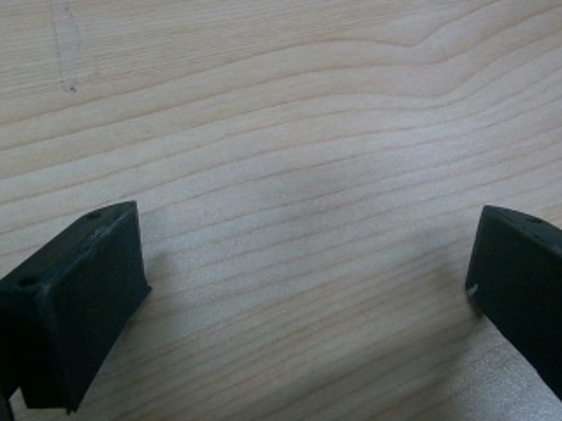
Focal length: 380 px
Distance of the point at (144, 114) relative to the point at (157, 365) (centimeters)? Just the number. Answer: 7.7
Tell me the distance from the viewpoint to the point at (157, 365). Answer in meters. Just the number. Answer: 0.090
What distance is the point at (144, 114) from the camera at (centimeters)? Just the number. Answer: 12.3
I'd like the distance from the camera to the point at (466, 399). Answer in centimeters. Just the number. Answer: 8.9
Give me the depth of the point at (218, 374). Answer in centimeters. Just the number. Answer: 8.9
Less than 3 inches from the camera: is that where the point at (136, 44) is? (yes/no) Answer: no
